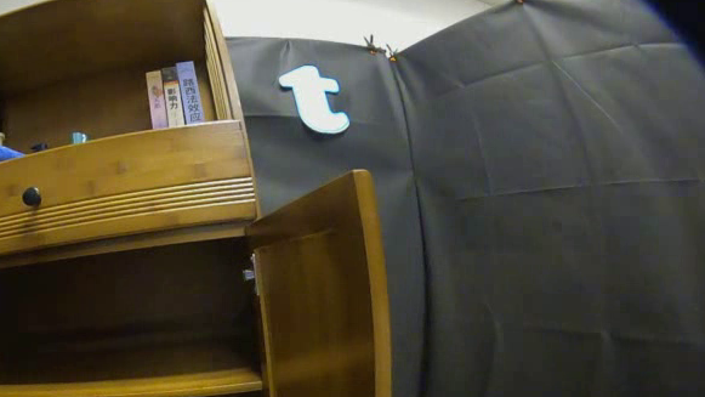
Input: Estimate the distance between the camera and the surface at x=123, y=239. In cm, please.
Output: 40.4 centimeters.
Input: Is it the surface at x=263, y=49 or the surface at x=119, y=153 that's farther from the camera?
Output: The surface at x=263, y=49.
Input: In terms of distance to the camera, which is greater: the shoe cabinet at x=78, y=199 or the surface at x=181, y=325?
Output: The surface at x=181, y=325.
